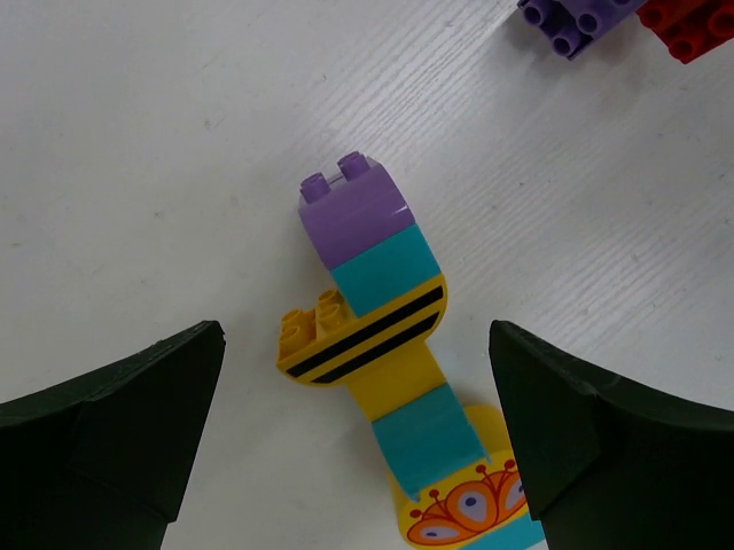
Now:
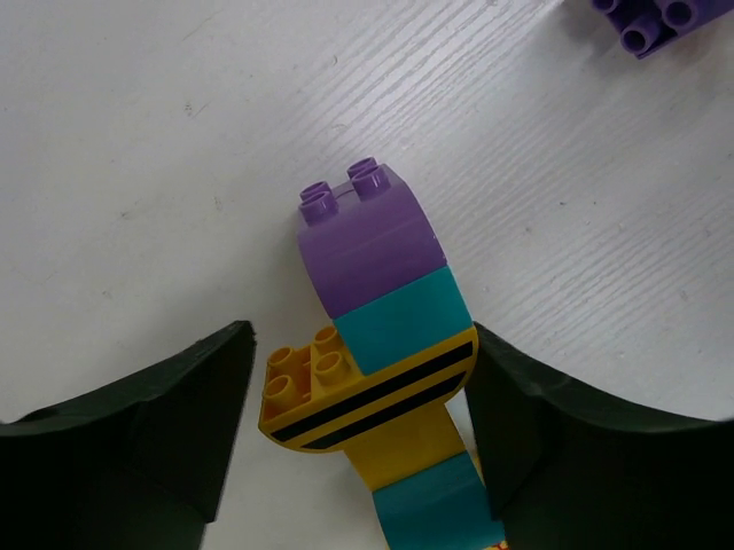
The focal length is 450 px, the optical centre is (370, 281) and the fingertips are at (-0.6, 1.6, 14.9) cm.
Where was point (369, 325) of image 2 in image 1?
[359, 274]
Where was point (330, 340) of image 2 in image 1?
[330, 299]
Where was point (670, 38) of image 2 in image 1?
[589, 42]
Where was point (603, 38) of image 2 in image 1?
[542, 46]
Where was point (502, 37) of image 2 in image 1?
[459, 50]
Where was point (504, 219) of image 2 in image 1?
[473, 199]
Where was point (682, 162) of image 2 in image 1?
[620, 143]
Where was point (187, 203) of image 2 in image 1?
[209, 201]
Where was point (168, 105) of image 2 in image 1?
[190, 122]
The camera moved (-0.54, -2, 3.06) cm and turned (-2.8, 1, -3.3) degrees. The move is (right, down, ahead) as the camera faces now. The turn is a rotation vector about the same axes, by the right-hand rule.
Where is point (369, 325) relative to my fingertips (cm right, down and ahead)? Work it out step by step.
In image 1: (359, 274)
Lens distortion: small
Without the rotation = (359, 274) rotated by (2.8, -1, 3.3) degrees = (352, 251)
Shift in y = 251 - 325 = -74 px
Pixels from centre = 251 - 281 = -30 px
Depth = (focal length × move down - pixels from centre × move ahead) / shift = (450 × (-2) - (-30) × 3.06) / (-74) = (-900 - (-91.8)) / (-74) = -808.2 / (-74) = 10.9 cm
Right of the camera = (x - centre x) × depth / focal length = (369 - 370) × 10.9 / 450 = 0.0 cm
Down from the camera = (y - centre y) × depth / focal length = (325 - 281) × 10.9 / 450 = 1.1 cm
From the fingertips = (right, down, depth) - fingertips = (0.0, 1.1, 10.9) - (-0.6, 1.6, 14.9) = (0.6, -0.5, -4.0) cm
Between the fingers? no
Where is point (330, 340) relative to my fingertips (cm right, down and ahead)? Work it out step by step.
In image 1: (330, 299)
Lens distortion: small
Without the rotation = (330, 299) rotated by (2.8, -1, 3.3) degrees = (322, 274)
Shift in y = 274 - 340 = -66 px
Pixels from centre = 274 - 281 = -7 px
Depth = (focal length × move down - pixels from centre × move ahead) / shift = (450 × (-2) - (-7) × 3.06) / (-66) = (-900 - (-21.42)) / (-66) = -878.58 / (-66) = 13.3 cm
Right of the camera = (x - centre x) × depth / focal length = (330 - 370) × 13.3 / 450 = -1.2 cm
Down from the camera = (y - centre y) × depth / focal length = (340 - 281) × 13.3 / 450 = 1.7 cm
From the fingertips = (right, down, depth) - fingertips = (-1.2, 1.7, 13.3) - (-0.6, 1.6, 14.9) = (-0.6, 0.1, -1.6) cm
Between the fingers? maybe
